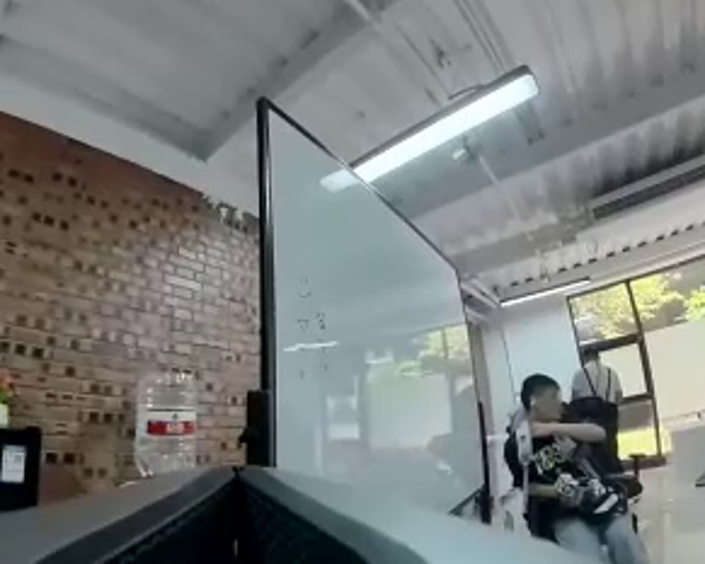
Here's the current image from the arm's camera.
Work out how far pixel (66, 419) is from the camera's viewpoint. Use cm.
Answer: Close to 98.4 centimetres.
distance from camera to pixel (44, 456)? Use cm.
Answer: Approximately 88.0 centimetres.
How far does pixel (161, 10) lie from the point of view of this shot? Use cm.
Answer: Approximately 121.2 centimetres.
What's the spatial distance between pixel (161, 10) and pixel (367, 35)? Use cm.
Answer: Best guess: 87.6 centimetres.
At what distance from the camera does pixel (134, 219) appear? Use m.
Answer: I'd say 1.450 metres.
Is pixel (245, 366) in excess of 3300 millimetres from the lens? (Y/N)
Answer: N
